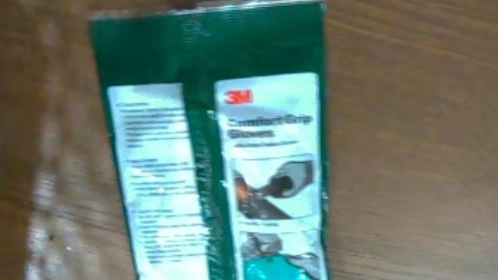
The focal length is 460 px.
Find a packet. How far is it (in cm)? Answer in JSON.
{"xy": [213, 85], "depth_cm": 27.3}
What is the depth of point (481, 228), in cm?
29.5
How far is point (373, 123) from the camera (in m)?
0.282
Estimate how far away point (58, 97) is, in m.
0.296
